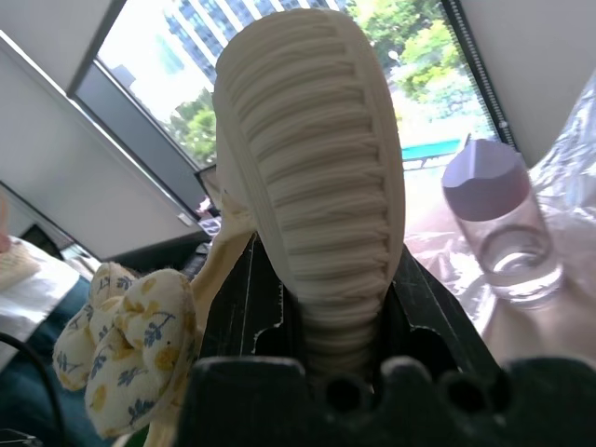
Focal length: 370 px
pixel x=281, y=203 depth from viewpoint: 6.2 centimeters
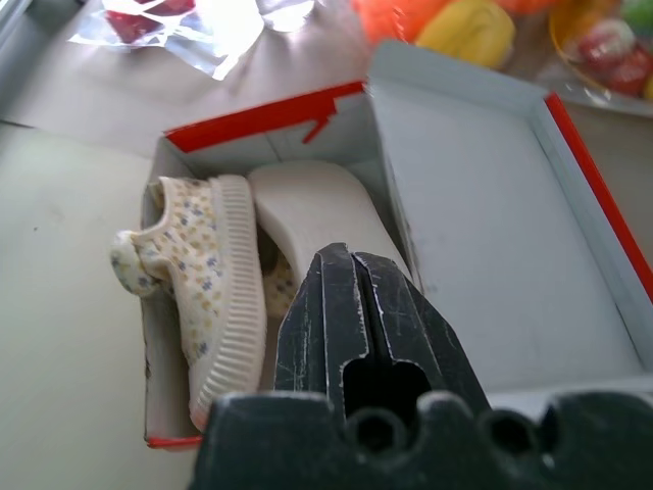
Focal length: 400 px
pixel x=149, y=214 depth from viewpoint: 24.8 centimeters
